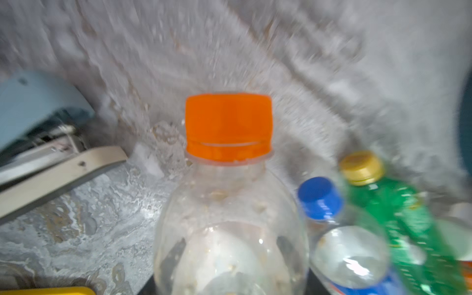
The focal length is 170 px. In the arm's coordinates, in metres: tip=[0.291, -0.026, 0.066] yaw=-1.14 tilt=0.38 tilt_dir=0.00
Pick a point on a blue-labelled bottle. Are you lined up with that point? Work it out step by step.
Blue-labelled bottle: at (349, 254)
Going straight down, the gripper lands at: (218, 202)
Offset right in the picture ≈ 0.098 m
Offset up in the picture ≈ -0.028 m
Picture right, in the arm's axes = (cos(yaw), sin(yaw)) = (cos(-1.14), sin(-1.14)) = (0.418, -0.909)
Picture up, in the arm's axes = (-sin(yaw), cos(yaw)) = (0.909, 0.418)
Move = offset right × picture right + offset up × picture up = 0.098 × (0.418, -0.909) + (-0.028) × (0.909, 0.418) = (0.016, -0.101) m
Target = tip + move = (0.291, -0.026) + (0.016, -0.101) = (0.307, -0.127) m
Length of the move = √(0.016² + (-0.101)²) = 0.102 m
Lined up (within 0.02 m)? 0.102 ≥ 0.02, so no
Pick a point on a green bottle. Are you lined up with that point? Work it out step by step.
Green bottle: at (426, 265)
Going straight down, the gripper lands at: (218, 202)
Offset right in the picture ≈ 0.181 m
Offset up in the picture ≈ -0.048 m
Picture right, in the arm's axes = (cos(yaw), sin(yaw)) = (cos(-1.14), sin(-1.14)) = (0.418, -0.909)
Picture up, in the arm's axes = (-sin(yaw), cos(yaw)) = (0.909, 0.418)
Move = offset right × picture right + offset up × picture up = 0.181 × (0.418, -0.909) + (-0.048) × (0.909, 0.418) = (0.032, -0.185) m
Target = tip + move = (0.291, -0.026) + (0.032, -0.185) = (0.323, -0.211) m
Length of the move = √(0.032² + (-0.185)²) = 0.188 m
Lined up (within 0.02 m)? 0.188 ≥ 0.02, so no
